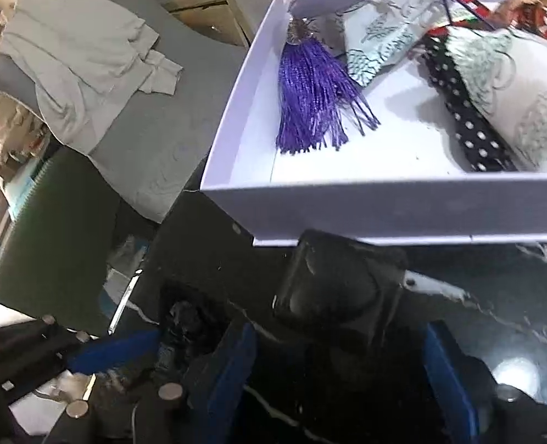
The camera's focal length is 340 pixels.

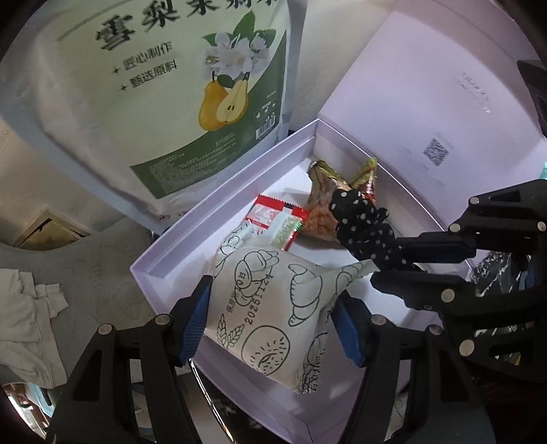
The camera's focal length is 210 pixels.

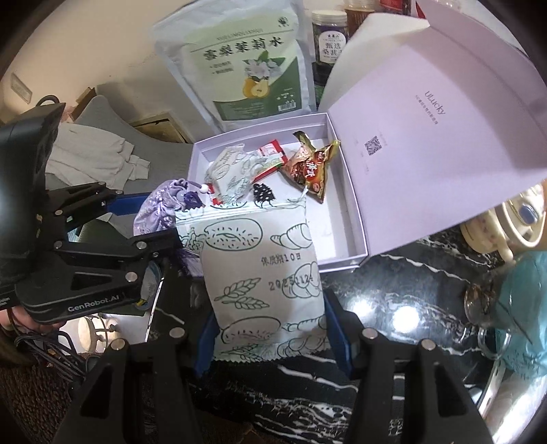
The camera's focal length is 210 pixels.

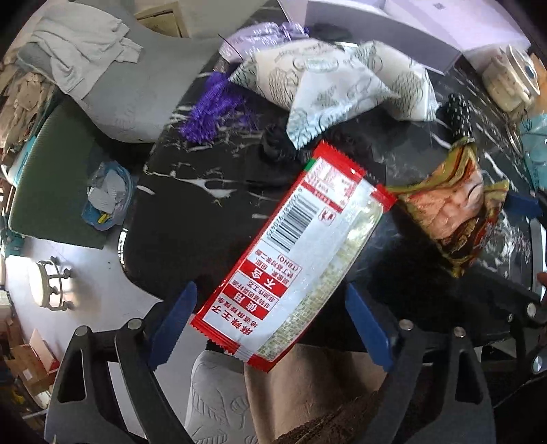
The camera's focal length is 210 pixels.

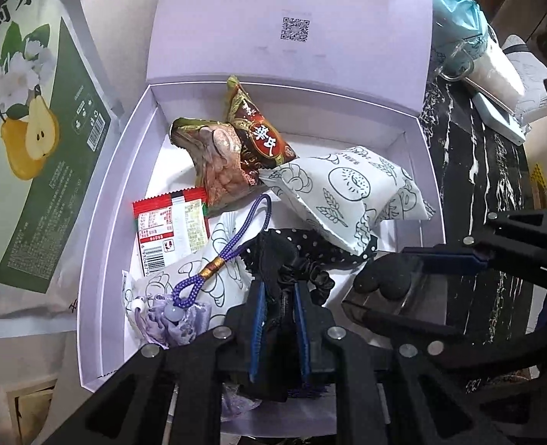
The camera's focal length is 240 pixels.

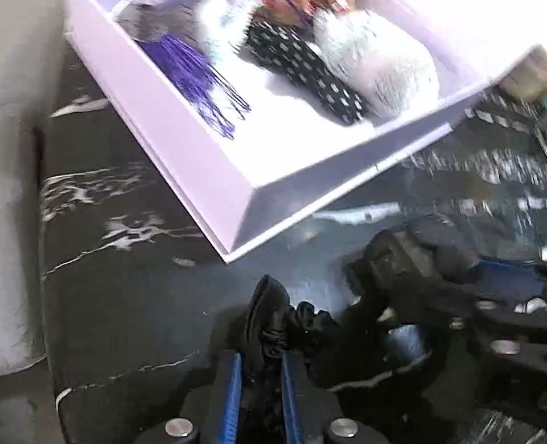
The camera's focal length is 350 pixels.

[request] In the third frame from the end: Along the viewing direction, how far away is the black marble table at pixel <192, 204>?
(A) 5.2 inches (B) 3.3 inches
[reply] A
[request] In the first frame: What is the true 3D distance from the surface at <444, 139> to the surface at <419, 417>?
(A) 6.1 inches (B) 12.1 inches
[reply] A
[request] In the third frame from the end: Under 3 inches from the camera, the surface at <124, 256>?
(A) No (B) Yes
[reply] A
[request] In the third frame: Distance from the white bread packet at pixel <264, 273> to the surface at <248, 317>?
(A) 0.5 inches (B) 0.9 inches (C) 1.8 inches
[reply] B
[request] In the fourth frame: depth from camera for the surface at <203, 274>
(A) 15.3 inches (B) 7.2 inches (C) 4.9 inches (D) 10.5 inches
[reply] C
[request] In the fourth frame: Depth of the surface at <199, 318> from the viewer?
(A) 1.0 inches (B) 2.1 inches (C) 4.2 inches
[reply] C
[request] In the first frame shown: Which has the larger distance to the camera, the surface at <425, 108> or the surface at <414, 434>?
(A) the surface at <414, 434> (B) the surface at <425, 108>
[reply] B
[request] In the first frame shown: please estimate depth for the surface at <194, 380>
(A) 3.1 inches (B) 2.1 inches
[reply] A
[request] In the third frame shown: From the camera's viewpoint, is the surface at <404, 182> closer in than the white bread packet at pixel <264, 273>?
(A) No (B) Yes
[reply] A
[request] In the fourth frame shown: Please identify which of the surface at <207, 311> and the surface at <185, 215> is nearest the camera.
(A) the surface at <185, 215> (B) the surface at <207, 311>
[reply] B
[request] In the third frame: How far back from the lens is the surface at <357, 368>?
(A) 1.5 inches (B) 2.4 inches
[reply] B
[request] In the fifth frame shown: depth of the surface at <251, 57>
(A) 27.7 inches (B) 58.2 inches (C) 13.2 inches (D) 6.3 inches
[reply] D
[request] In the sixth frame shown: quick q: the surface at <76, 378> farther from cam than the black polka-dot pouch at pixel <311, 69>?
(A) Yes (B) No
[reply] B
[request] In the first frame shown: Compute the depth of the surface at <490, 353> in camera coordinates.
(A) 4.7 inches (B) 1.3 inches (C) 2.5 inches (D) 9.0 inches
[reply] A
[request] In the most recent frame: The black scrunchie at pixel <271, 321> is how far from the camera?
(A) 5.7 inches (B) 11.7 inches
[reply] A
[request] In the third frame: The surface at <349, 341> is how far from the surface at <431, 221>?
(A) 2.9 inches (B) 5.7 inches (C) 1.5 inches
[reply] B
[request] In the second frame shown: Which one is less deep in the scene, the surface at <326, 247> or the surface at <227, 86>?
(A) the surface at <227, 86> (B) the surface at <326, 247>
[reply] A
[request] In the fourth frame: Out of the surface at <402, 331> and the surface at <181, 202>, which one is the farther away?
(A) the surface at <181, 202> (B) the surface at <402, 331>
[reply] A
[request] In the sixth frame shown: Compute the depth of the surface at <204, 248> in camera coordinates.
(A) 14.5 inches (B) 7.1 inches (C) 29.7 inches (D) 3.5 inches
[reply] B
